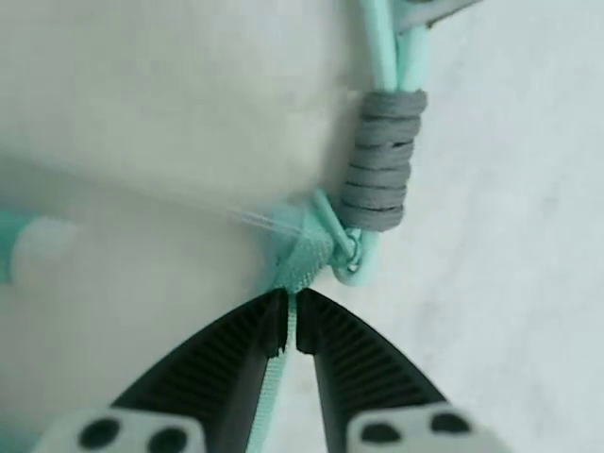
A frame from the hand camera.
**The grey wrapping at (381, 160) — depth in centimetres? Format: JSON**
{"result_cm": 12.7}

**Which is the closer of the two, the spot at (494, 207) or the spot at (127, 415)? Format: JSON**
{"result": "spot at (127, 415)"}

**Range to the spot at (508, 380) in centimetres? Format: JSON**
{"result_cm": 16.8}

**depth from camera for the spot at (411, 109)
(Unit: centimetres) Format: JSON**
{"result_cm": 12.5}

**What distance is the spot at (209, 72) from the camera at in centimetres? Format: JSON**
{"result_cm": 12.9}

